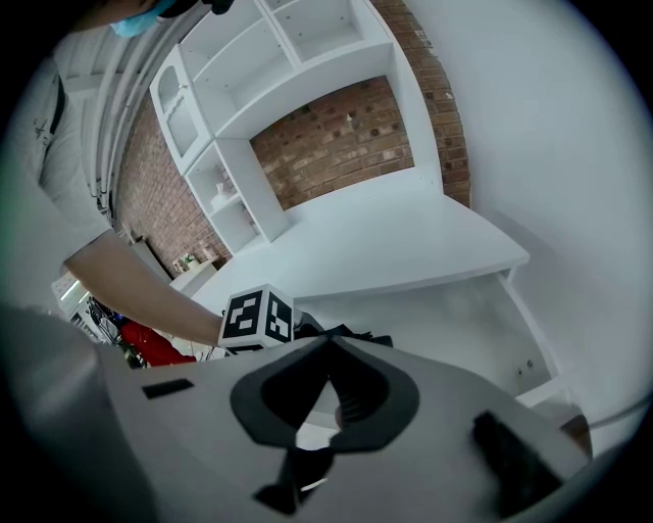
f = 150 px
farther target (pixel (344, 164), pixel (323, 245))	pixel (344, 164)
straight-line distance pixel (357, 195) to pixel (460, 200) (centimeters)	61.3
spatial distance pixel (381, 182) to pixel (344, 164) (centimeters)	21.9
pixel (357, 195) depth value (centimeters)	70.4
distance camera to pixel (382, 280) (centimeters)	24.2
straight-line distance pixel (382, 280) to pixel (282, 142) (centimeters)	87.0
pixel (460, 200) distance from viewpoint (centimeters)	68.5
